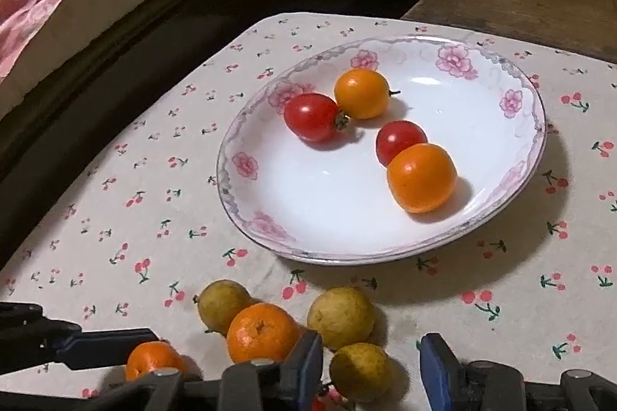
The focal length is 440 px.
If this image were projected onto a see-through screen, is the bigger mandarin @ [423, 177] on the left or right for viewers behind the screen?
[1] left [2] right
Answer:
[1]
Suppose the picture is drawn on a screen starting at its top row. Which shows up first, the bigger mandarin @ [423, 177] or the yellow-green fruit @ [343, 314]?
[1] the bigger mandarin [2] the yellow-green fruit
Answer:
[1]
